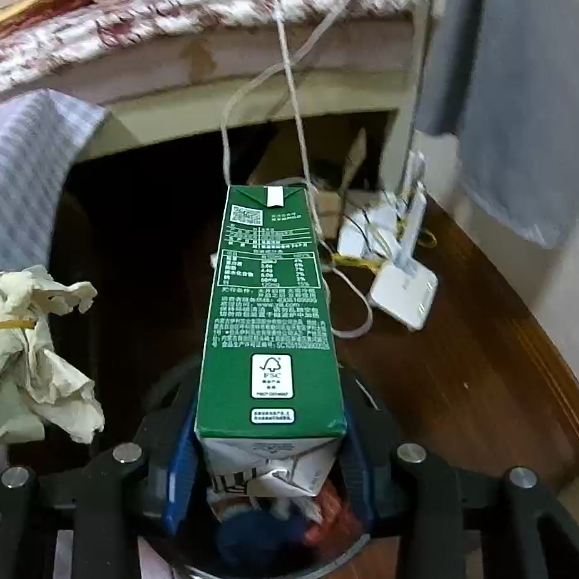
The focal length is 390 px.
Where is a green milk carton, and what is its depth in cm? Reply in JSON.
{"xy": [270, 417], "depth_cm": 9.1}
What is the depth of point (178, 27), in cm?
50.5
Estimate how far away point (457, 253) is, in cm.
75.9
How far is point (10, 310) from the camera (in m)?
0.11
